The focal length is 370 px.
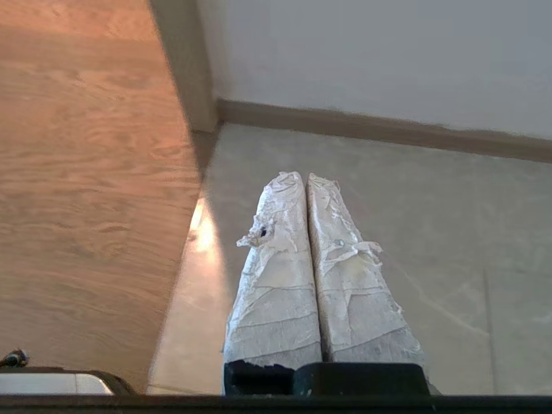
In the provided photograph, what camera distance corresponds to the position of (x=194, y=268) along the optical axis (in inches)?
29.33

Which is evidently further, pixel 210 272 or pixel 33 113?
pixel 33 113

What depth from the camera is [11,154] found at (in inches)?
34.82

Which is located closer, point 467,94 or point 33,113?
point 467,94

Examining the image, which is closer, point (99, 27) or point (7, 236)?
point (7, 236)

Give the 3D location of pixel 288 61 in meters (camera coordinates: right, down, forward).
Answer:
(0.025, -0.289, 0.743)

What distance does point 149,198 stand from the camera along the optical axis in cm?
82.2

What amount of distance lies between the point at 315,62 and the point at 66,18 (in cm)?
84.9

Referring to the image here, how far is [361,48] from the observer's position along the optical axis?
694 mm

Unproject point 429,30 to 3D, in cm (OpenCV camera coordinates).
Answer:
(26.5, -30.4, 64.3)

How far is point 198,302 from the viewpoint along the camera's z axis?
0.714 m

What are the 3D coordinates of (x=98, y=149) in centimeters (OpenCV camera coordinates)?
(-42.8, -13.9, 88.7)

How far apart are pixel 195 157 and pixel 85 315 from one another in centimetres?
40.4

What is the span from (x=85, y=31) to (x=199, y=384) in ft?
3.360

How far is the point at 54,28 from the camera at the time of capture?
1088mm

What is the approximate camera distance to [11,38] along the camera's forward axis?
1.067m

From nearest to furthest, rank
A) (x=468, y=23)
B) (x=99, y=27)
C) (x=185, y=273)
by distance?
(x=468, y=23) < (x=185, y=273) < (x=99, y=27)

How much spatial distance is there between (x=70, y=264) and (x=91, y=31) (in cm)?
72.1

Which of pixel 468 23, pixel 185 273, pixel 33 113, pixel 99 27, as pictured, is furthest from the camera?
pixel 99 27

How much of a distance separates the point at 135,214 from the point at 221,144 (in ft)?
0.835

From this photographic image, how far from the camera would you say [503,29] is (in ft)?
2.041

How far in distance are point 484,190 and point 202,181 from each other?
63.1 centimetres

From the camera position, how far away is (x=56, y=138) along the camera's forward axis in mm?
902
